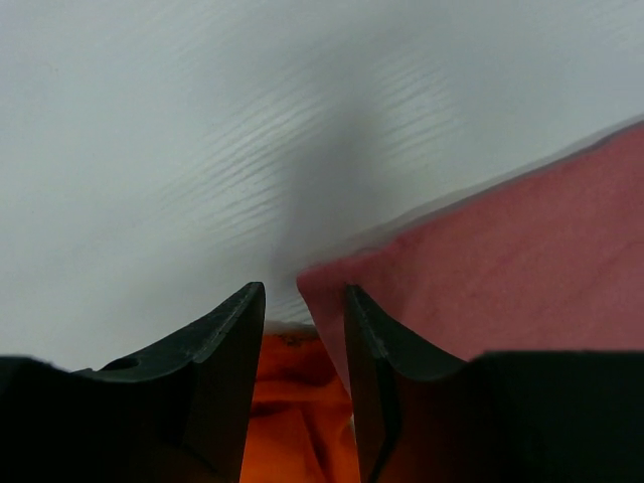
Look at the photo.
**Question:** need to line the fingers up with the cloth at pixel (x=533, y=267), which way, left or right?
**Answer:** right

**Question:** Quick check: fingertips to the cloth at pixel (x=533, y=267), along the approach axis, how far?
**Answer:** 0.012 meters

